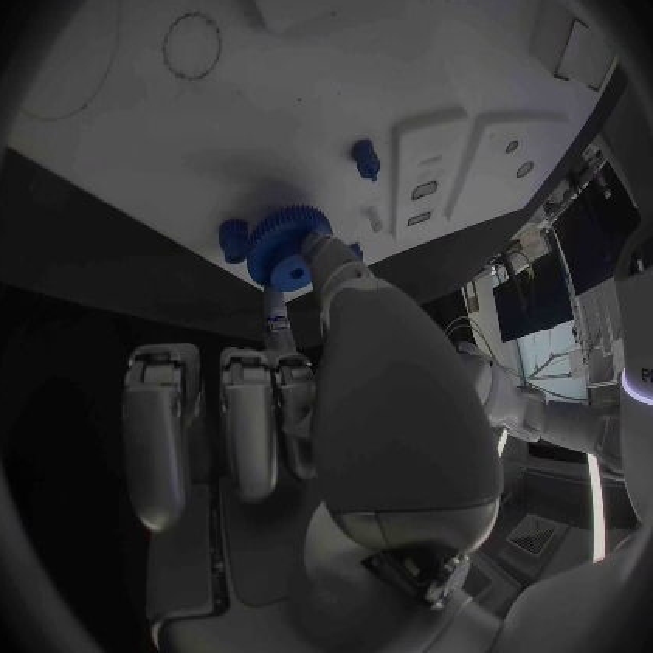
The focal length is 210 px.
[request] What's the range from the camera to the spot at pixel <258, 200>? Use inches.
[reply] 5 inches
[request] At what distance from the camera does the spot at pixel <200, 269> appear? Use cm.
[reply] 17 centimeters
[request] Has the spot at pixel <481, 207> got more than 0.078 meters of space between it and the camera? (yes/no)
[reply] yes
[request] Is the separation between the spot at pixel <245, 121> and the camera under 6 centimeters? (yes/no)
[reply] no
